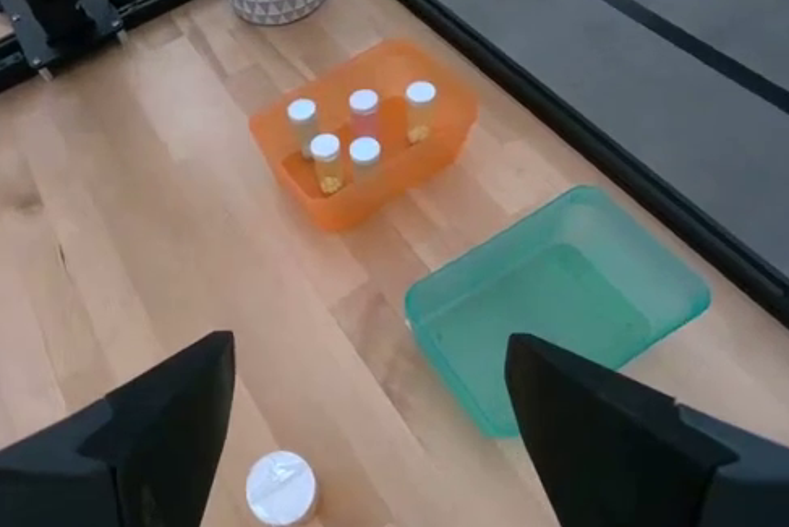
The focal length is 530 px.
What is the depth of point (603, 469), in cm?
7.6
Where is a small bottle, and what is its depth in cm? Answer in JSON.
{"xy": [418, 89], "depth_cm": 49.7}
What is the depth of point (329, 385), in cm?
43.7
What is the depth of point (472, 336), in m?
0.44
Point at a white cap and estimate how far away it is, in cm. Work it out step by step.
Position in the image: (282, 482)
Endpoints: (264, 456), (297, 523)
Apparent span = sqrt((297 - 264)^2 + (523 - 456)^2) = 75 px
True span ≈ 4.6 cm
Depth = focal length * true span / apparent span = 530 * 4.6 / 75 = 32.5 cm
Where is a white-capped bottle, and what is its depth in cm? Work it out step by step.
Position in the image: (300, 107)
Endpoints: (300, 100), (307, 158)
Apparent span = sqrt((307 - 300)^2 + (158 - 100)^2) = 58 px
True span ≈ 5.6 cm
Depth = focal length * true span / apparent span = 530 * 5.6 / 58 = 51.2 cm
